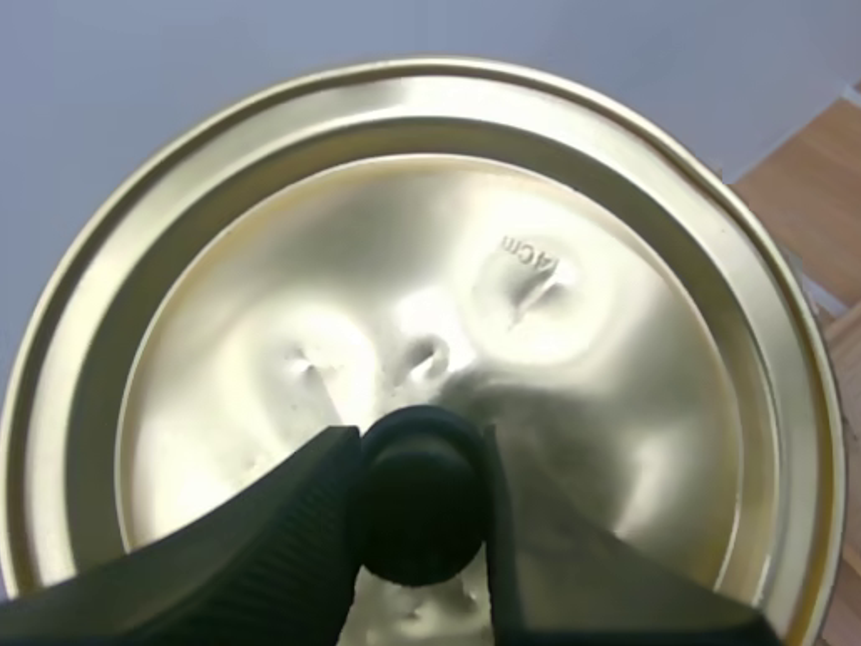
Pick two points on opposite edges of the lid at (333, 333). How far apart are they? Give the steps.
Actual span: about 17.1 cm
Opposite edges: (37, 308), (831, 377)
Span in the image = sqrt((831 - 37)^2 + (377 - 308)^2) = 797 px
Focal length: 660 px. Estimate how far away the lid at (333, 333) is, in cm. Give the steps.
Distance = focal length * actual span / span in the image = 660 * 17.1 / 797 = 14.2 cm
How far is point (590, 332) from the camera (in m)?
0.15
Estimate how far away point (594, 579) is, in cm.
6.5
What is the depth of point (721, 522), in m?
0.14
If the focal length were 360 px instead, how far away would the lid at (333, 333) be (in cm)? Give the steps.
Distance = focal length * actual span / span in the image = 360 * 17.1 / 797 = 7.7 cm
